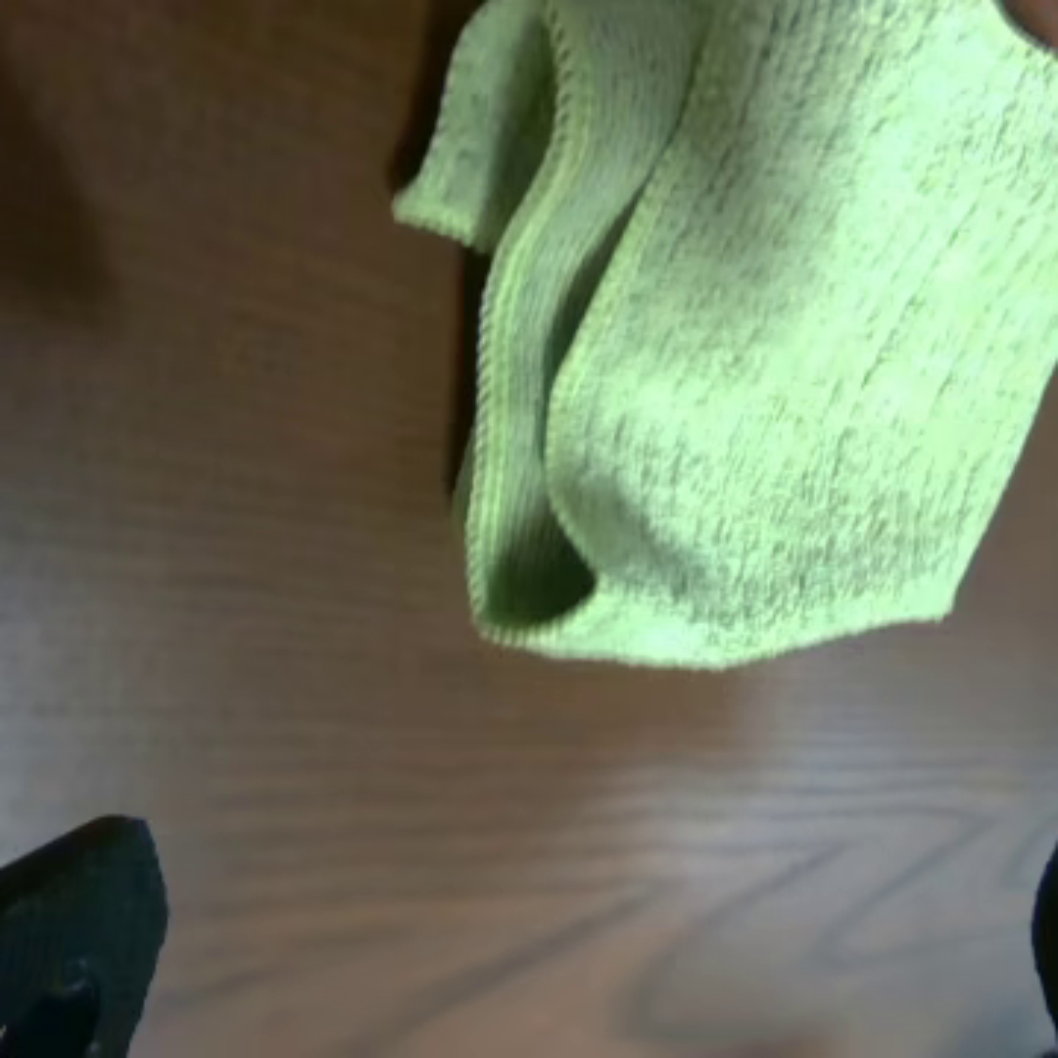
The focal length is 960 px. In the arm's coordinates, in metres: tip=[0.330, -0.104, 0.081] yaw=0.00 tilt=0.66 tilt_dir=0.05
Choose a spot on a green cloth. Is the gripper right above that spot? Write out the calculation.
Green cloth: at (789, 189)
Going straight down, the gripper lands at: (253, 550)
Gap right in the picture ~ 0.083 m
Gap up in the picture ~ 0.057 m
Picture right, in the arm's axes = (cos(yaw), sin(yaw)) = (cos(0.00), sin(0.00)) = (1.000, 0.000)
Picture up, in the arm's axes = (-sin(yaw), cos(yaw)) = (0.000, 1.000)
Move = gap right * picture right + gap up * picture up = 0.083 * (1.000, 0.000) + 0.057 * (0.000, 1.000) = (0.083, 0.057) m
Target = tip + move = (0.330, -0.104) + (0.083, 0.057) = (0.413, -0.047) m
Length of the move = sqrt(0.083**2 + 0.057**2) = 0.101 m
Lined up (within 0.02 m)? 0.101 >= 0.02, so no
